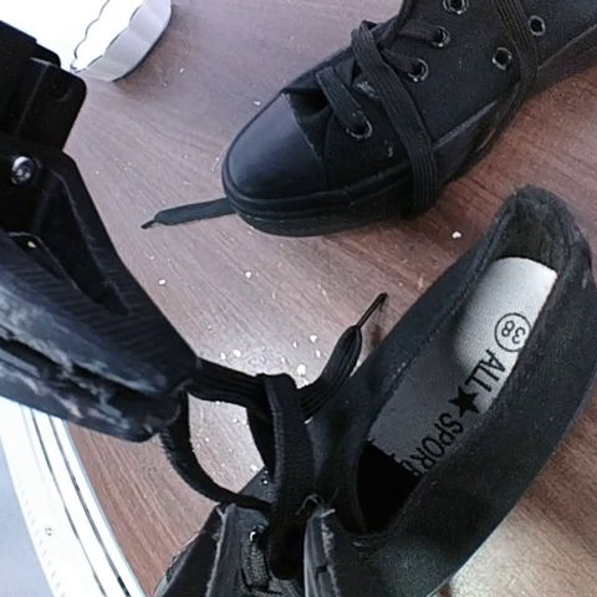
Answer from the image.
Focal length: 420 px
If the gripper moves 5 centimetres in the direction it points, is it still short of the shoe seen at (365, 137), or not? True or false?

True

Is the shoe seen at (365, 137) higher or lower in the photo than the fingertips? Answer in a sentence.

In the photo, the shoe seen at (365, 137) appears higher than the fingertips.

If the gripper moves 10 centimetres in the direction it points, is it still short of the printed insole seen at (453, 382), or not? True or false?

False

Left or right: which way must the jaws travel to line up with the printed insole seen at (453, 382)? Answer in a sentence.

Relative to the end effector, the printed insole seen at (453, 382) falls on the right.

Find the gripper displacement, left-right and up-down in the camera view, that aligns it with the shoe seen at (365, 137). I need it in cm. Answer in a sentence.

Getting the TCP in line with the shoe seen at (365, 137) takes 3.5 centimetres to the right and 8.2 centimetres up.

